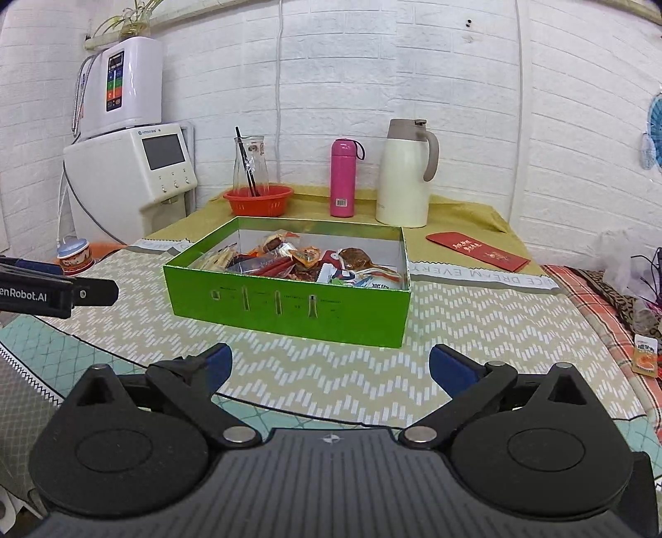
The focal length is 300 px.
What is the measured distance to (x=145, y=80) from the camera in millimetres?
646

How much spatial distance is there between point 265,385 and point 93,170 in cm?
90.2

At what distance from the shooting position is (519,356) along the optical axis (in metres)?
0.29

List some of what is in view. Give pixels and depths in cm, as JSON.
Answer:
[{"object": "snacks", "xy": [306, 261], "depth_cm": 37.9}, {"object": "red envelope", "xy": [478, 250], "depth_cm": 58.8}]

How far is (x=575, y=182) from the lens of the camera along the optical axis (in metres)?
0.67

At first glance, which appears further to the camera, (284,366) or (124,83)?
(124,83)

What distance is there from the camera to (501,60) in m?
0.60

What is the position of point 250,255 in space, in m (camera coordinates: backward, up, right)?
(-0.398, 0.019, -0.108)

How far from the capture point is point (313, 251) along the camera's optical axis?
1.280 feet

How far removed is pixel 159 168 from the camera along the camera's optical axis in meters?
0.74

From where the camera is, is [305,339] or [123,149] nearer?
[305,339]

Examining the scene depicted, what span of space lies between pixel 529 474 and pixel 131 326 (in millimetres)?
413

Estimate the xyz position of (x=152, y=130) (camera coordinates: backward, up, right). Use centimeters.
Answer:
(-70.7, 39.4, -51.3)

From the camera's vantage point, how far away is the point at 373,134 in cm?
76.9

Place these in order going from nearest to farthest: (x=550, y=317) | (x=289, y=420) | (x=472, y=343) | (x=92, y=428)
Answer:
(x=92, y=428), (x=289, y=420), (x=472, y=343), (x=550, y=317)

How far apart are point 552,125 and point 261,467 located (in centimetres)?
96.5

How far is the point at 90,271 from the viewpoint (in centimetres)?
46.6

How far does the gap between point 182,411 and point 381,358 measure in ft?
0.86
